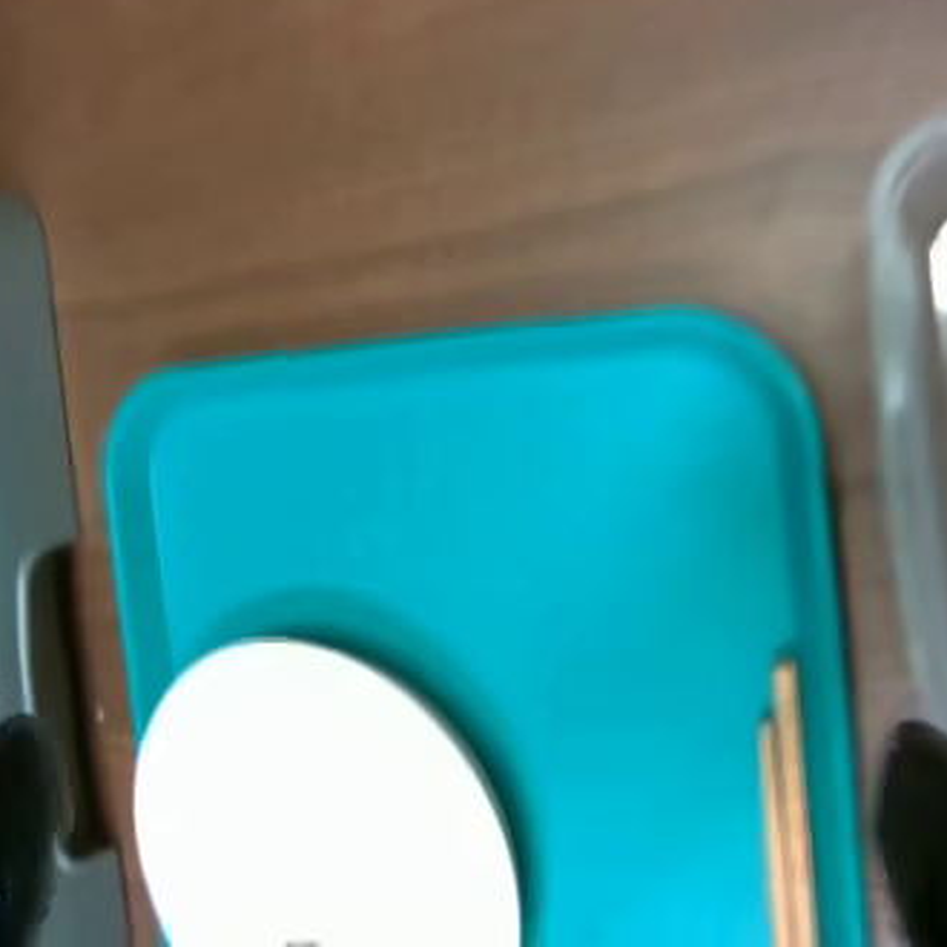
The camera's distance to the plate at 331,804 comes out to 38.9 cm.
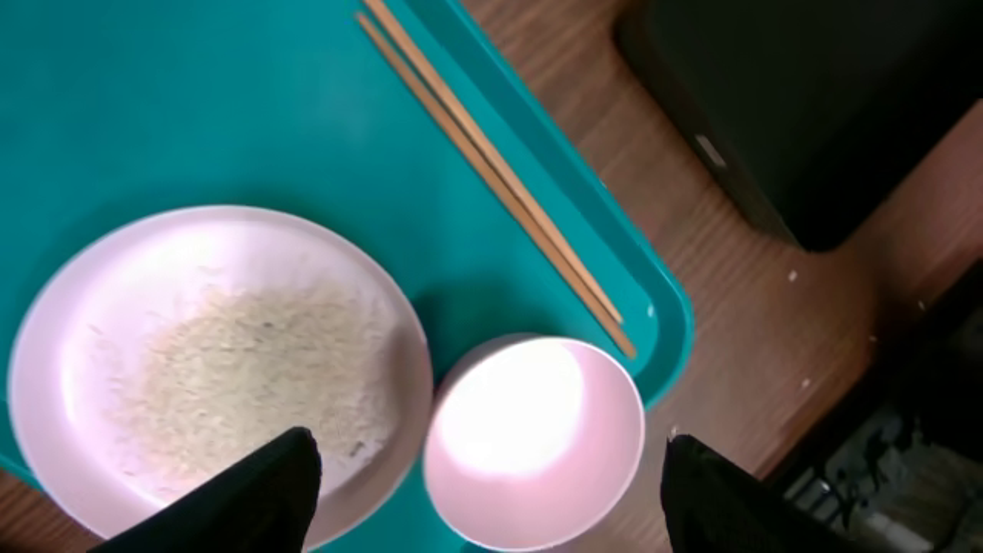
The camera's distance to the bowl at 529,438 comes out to 29.3 cm.
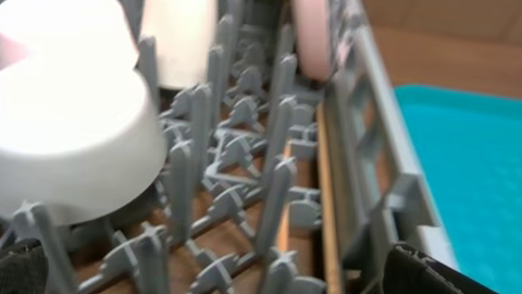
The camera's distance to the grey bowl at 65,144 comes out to 16.9 cm.
